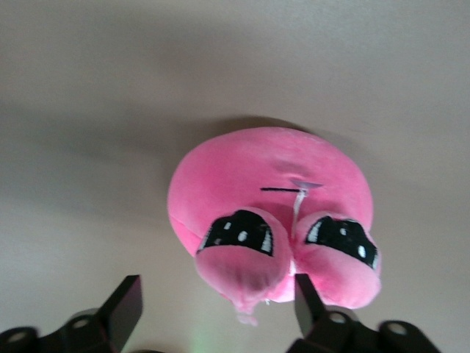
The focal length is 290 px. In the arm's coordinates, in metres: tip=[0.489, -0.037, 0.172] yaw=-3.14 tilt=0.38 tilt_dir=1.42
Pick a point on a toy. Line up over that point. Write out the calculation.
Toy: at (269, 205)
Spot straight below the gripper: (218, 281)
Error right in the picture ≈ 0.031 m
Error up in the picture ≈ 0.022 m
Picture right, in the arm's axes = (cos(yaw), sin(yaw)) = (cos(-3.14), sin(-3.14)) = (-1.000, -0.002)
Picture up, in the arm's axes = (-sin(yaw), cos(yaw)) = (0.002, -1.000)
Move = error right · picture right + error up · picture up = 0.031 · (-1.000, -0.002) + 0.022 · (0.002, -1.000) = (-0.031, -0.022) m
Target = tip + move = (0.489, -0.037) + (-0.031, -0.022) = (0.458, -0.059) m
Length of the move = √((-0.031)² + (-0.022)²) = 0.038 m
Already lined up (within 0.02 m)? 0.038 ≥ 0.02, so no
